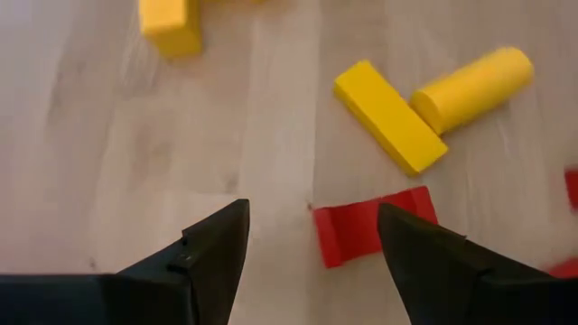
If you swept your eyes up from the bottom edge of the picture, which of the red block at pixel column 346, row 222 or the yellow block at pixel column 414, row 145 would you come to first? The red block.
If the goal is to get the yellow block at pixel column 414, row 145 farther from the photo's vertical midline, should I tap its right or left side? Left.
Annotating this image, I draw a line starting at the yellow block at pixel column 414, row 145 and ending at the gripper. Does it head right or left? Left.
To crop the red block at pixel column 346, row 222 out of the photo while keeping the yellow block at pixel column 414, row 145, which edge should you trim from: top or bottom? Bottom.
